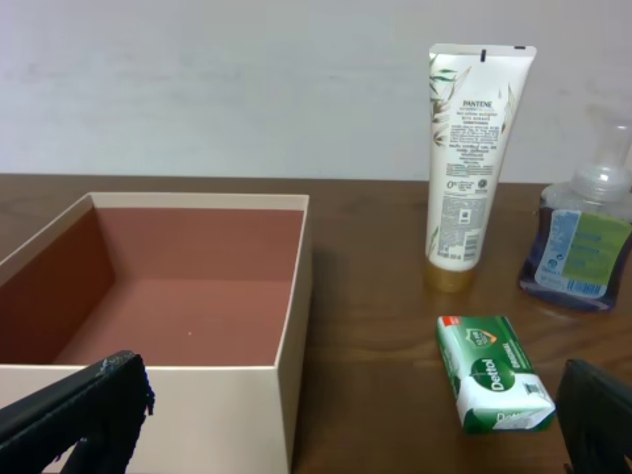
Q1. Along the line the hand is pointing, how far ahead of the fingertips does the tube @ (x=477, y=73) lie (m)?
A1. About 0.265 m.

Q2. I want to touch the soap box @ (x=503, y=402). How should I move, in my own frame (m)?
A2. 0.096 m right, 0.132 m down and 0.125 m forward.

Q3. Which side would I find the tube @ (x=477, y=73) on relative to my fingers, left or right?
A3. Right.

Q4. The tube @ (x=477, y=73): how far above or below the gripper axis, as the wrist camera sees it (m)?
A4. 0.050 m up.

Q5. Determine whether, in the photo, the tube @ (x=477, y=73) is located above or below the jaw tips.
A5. Above.

